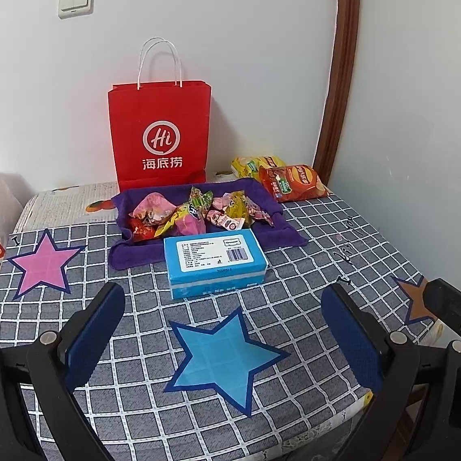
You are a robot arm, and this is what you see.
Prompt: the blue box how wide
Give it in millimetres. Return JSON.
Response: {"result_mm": 99}

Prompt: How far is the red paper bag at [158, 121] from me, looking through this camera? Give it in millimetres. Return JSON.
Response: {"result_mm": 508}

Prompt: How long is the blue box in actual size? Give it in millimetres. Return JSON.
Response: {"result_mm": 154}

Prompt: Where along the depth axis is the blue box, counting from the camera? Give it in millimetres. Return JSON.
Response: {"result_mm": 379}

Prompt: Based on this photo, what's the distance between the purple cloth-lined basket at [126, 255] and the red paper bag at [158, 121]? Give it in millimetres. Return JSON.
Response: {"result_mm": 294}

